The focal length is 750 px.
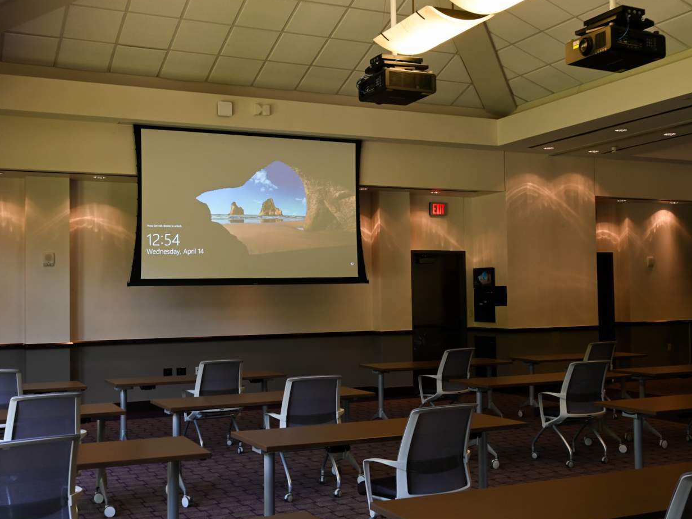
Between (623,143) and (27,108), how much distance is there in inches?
308

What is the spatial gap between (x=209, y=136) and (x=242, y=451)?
3.82m

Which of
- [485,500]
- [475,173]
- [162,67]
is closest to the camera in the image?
[485,500]

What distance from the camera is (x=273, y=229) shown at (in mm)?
9420

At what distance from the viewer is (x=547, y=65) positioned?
9.07 metres

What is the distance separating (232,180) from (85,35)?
89.9 inches

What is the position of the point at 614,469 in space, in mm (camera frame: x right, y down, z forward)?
(2291, 1792, 6369)

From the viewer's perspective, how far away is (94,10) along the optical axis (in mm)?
7734

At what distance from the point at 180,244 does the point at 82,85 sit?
2062 mm

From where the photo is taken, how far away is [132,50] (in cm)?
841

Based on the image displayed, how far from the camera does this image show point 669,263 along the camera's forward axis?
1369cm

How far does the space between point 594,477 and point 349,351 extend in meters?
7.93

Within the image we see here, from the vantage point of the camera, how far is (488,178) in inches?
426

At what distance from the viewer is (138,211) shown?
8.67 meters

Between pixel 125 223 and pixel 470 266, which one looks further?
pixel 470 266

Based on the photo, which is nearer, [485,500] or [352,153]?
[485,500]

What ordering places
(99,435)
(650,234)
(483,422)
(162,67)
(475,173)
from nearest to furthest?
(483,422) → (99,435) → (162,67) → (475,173) → (650,234)

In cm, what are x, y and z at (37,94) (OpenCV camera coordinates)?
(-329, -177, 810)

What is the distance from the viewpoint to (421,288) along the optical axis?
11.8m

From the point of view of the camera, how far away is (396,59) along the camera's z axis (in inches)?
232

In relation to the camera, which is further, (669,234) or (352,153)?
(669,234)

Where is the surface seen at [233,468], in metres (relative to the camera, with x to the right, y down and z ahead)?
(-0.98, 1.83, 6.60)

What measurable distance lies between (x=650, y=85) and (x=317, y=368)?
5820 millimetres
